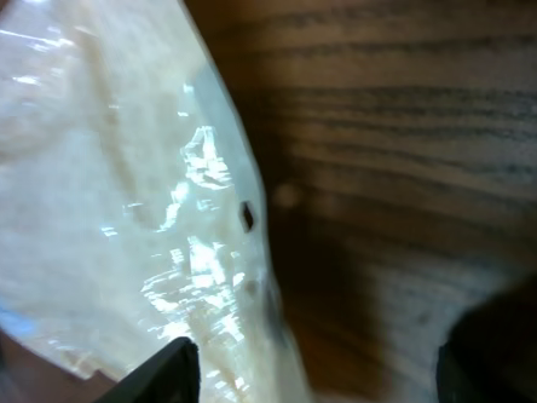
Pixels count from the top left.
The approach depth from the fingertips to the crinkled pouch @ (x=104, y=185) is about 0.03 meters.
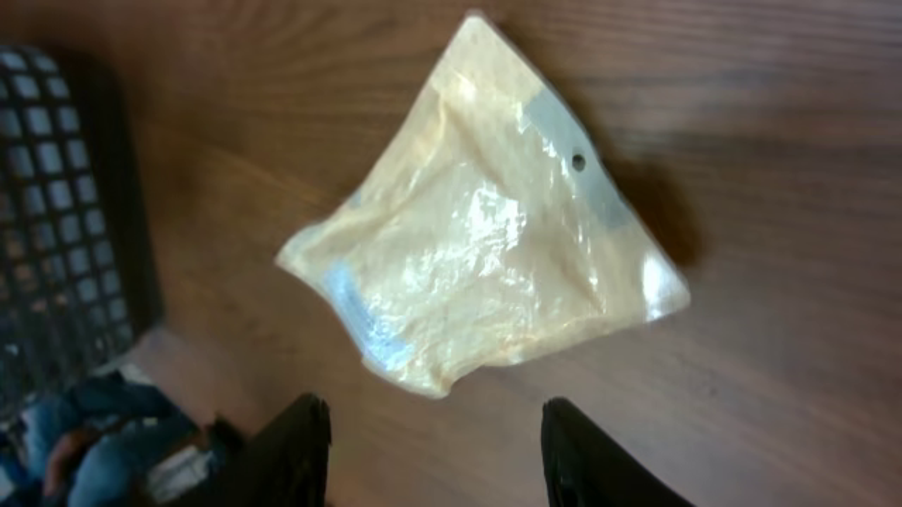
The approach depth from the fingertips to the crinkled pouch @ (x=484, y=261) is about 0.14 meters.
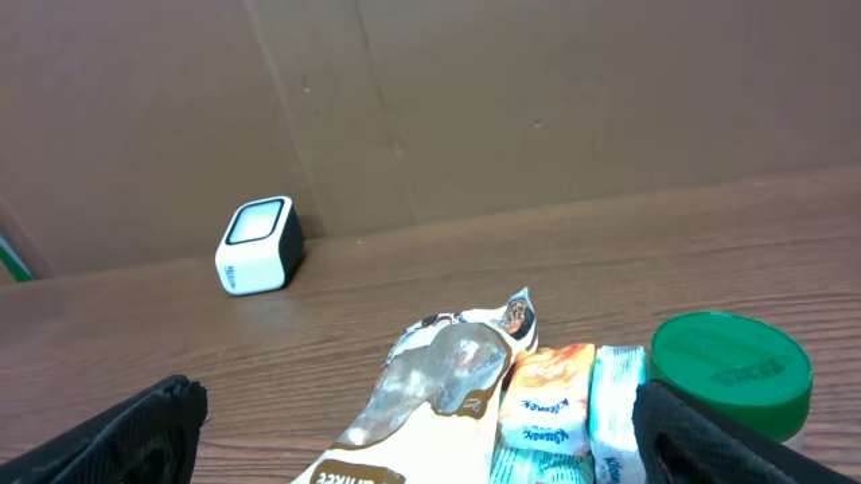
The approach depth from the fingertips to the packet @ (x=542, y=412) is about 0.11 meters.
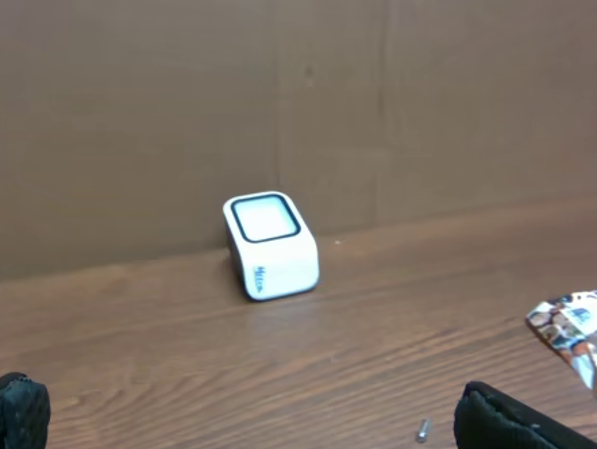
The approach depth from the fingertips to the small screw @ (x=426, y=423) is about 0.17 meters.
